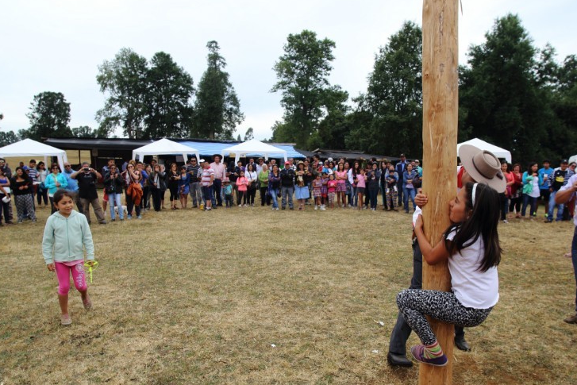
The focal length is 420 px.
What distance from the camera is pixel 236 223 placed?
43.0 feet

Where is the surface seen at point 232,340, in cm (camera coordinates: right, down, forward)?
(-61, 163, 456)

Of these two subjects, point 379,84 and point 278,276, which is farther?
point 379,84

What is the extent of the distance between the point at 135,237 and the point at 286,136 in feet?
170

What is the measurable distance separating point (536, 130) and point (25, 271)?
39.1 metres

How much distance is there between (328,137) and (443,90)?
174ft

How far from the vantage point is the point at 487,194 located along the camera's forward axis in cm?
257

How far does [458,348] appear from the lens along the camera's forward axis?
418cm

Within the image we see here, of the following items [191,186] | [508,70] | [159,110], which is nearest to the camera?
[191,186]

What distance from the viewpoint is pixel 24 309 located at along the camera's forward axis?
226 inches

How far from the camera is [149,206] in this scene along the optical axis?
17801 mm

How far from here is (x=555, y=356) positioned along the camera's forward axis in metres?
3.96

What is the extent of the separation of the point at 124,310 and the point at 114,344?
3.42 feet

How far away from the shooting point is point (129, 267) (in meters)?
7.81

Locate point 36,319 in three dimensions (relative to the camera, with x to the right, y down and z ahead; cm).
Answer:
(-315, 160, 538)

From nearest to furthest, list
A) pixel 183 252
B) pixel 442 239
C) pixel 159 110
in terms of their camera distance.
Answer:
pixel 442 239 → pixel 183 252 → pixel 159 110

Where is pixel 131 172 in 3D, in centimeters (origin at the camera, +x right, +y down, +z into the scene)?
(-515, -63, 1428)

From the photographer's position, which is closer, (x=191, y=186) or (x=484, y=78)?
(x=191, y=186)

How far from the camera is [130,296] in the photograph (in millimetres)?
6171

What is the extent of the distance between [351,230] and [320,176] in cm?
610

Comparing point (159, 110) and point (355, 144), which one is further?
point (159, 110)

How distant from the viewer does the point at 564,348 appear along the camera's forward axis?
4114 millimetres

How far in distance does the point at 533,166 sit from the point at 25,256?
49.1 ft
